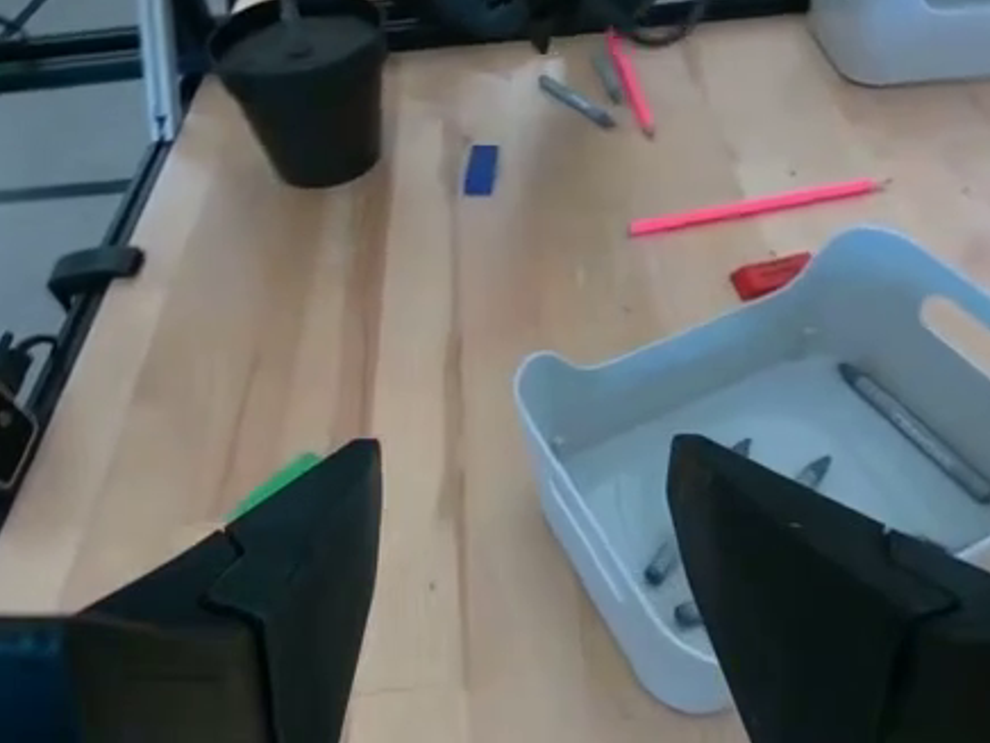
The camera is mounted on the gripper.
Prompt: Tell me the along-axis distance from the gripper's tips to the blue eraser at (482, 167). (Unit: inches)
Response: Approximately 17.1 in

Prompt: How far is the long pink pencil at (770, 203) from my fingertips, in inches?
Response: Approximately 16.4 in

